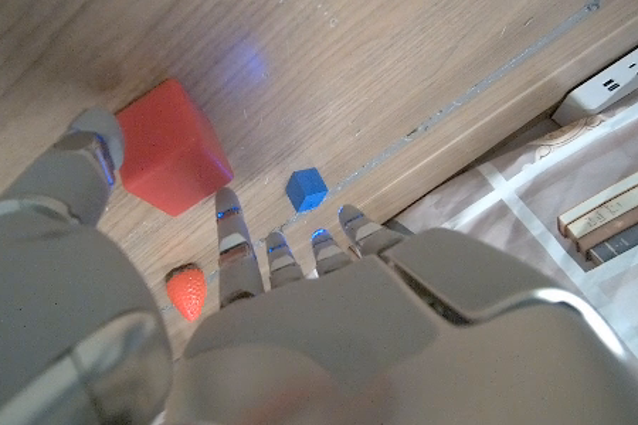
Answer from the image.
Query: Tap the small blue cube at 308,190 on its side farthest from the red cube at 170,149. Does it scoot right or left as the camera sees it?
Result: left
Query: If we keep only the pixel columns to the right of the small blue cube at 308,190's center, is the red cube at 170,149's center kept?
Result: no
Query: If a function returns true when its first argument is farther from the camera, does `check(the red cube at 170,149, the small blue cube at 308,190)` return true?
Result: no
